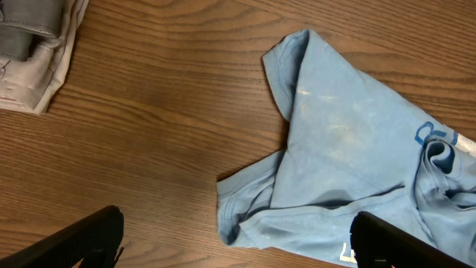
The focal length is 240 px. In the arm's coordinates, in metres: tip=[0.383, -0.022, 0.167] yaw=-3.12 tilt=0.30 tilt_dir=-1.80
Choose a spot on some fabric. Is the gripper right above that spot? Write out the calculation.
Fabric: pixel (293, 199)
Going straight down, the gripper lands at: (226, 138)
Gap right in the picture ≈ 0.072 m
Gap up in the picture ≈ -0.064 m
Picture right, in the arm's axes = (cos(yaw), sin(yaw)) = (cos(-3.12), sin(-3.12)) = (-1.000, -0.022)
Picture up, in the arm's axes = (-sin(yaw), cos(yaw)) = (0.022, -1.000)
Move = gap right × picture right + gap up × picture up = 0.072 × (-1.000, -0.022) + (-0.064) × (0.022, -1.000) = (-0.073, 0.062) m
New position = tip + move = (0.383, -0.022) + (-0.073, 0.062) = (0.310, 0.040) m
Distance to move = √((-0.073)² + 0.062²) = 0.096 m
Lined up (within 0.02 m)? 0.096 ≥ 0.02, so no
